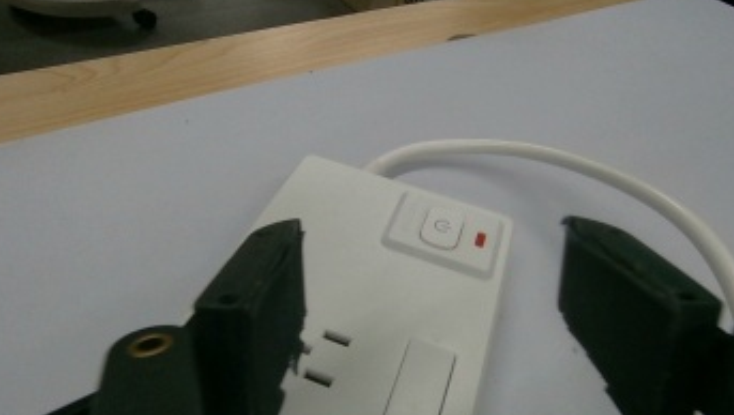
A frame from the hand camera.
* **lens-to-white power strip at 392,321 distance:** 14 cm.
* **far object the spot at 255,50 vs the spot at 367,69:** The spot at 255,50.
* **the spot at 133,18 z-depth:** 152 cm.
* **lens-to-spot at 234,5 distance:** 170 cm.
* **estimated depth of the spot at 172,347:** 7 cm.
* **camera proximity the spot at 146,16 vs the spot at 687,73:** The spot at 687,73.
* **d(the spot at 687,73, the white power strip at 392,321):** 30 cm.
